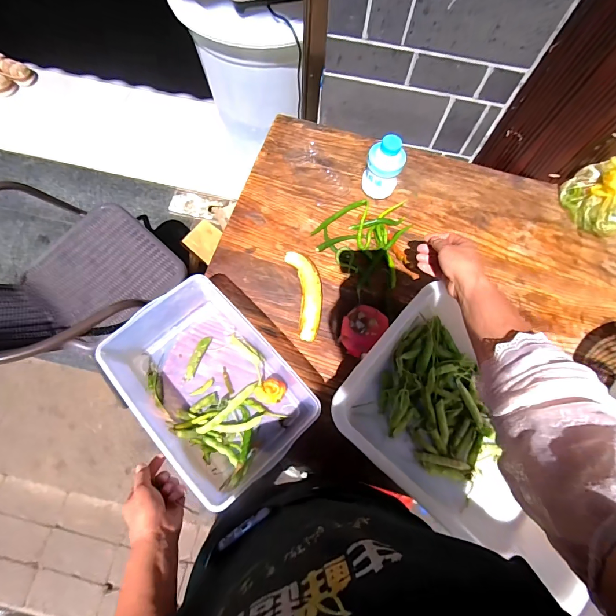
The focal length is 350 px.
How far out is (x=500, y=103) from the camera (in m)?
0.777

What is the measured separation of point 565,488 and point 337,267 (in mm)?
528

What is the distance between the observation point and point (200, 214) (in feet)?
5.219

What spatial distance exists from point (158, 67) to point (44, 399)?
1705mm

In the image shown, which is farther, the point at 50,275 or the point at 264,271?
the point at 50,275

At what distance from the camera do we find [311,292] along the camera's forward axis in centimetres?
66.5

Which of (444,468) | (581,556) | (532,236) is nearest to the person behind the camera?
(581,556)

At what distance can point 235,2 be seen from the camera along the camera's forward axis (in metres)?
1.040

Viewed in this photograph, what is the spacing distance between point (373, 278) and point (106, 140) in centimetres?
202.3

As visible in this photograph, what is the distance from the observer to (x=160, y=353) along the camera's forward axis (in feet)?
2.109

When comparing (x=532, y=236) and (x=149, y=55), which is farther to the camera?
(x=149, y=55)

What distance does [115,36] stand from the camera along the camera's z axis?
5.732 ft

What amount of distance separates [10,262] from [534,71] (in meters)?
1.872

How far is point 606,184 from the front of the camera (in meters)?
0.744

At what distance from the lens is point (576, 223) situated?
2.602 ft

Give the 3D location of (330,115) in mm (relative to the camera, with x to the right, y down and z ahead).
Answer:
(57, -493, 888)

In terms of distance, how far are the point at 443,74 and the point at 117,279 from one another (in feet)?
3.347

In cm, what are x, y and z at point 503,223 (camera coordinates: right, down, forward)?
(44.6, -19.3, 78.9)

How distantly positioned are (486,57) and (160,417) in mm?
915

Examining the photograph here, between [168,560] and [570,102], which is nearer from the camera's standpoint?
[168,560]

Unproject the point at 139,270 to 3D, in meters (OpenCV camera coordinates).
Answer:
(-0.523, -0.118, 1.079)

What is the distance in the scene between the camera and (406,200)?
777mm

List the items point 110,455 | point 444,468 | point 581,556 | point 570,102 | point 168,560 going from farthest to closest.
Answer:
point 110,455
point 570,102
point 444,468
point 168,560
point 581,556
